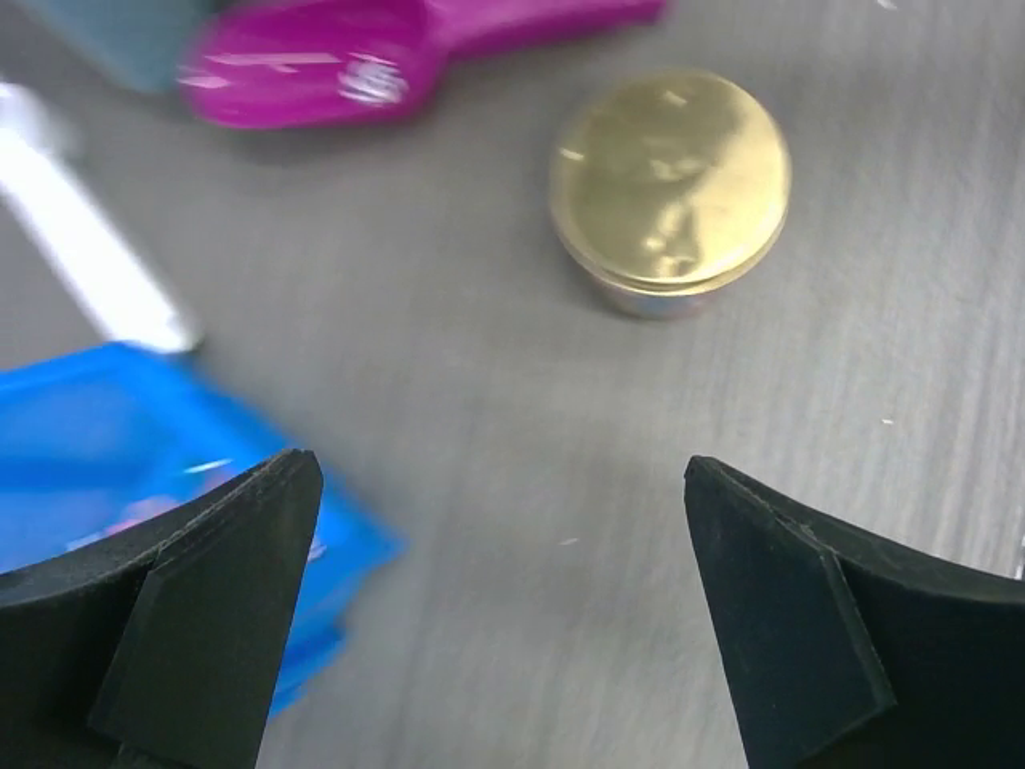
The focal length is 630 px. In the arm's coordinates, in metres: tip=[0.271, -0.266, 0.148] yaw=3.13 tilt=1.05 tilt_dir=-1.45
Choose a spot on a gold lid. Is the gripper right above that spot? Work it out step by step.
Gold lid: pixel (670, 175)
Where the gripper would land: (572, 476)
Error right in the picture ≈ 0.046 m
Error up in the picture ≈ 0.105 m
Picture right, in the arm's axes = (cos(yaw), sin(yaw)) = (cos(3.13), sin(3.13)) = (-1.000, 0.012)
Picture up, in the arm's axes = (-sin(yaw), cos(yaw)) = (-0.012, -1.000)
Move = error right × picture right + error up × picture up = 0.046 × (-1.000, 0.012) + 0.105 × (-0.012, -1.000) = (-0.047, -0.104) m
Target = tip + move = (0.271, -0.266) + (-0.047, -0.104) = (0.224, -0.370) m
Distance to move = √((-0.047)² + (-0.104)²) = 0.114 m
Lined up (within 0.02 m)? 0.114 ≥ 0.02, so no
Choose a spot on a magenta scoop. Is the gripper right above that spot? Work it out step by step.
Magenta scoop: pixel (293, 63)
Where the gripper would land: (572, 476)
Error right in the picture ≈ -0.122 m
Error up in the picture ≈ 0.194 m
Picture right, in the arm's axes = (cos(yaw), sin(yaw)) = (cos(3.13), sin(3.13)) = (-1.000, 0.012)
Picture up, in the arm's axes = (-sin(yaw), cos(yaw)) = (-0.012, -1.000)
Move = error right × picture right + error up × picture up = -0.122 × (-1.000, 0.012) + 0.194 × (-0.012, -1.000) = (0.120, -0.195) m
Target = tip + move = (0.271, -0.266) + (0.120, -0.195) = (0.391, -0.461) m
Distance to move = √(0.120² + (-0.195)²) = 0.229 m
Lined up (within 0.02 m)? 0.229 ≥ 0.02, so no
